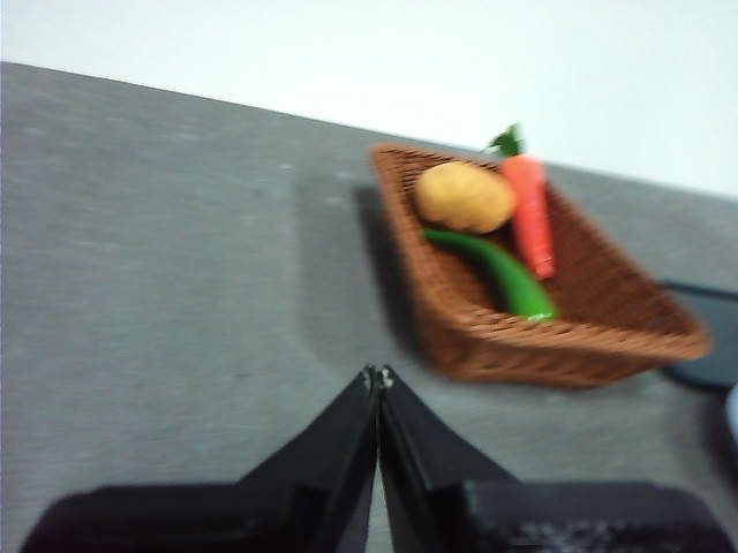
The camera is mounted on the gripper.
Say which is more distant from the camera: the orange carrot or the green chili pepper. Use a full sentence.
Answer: Between the orange carrot and the green chili pepper, the one lying at greater depth is the orange carrot.
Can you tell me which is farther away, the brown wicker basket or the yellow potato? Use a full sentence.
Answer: Checking the brown wicker basket against the yellow potato, the farther from the camera turns out to be the yellow potato.
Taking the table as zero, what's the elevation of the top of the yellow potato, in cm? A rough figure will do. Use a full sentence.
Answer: Measured up from the table, the highest point of the yellow potato is at 7cm.
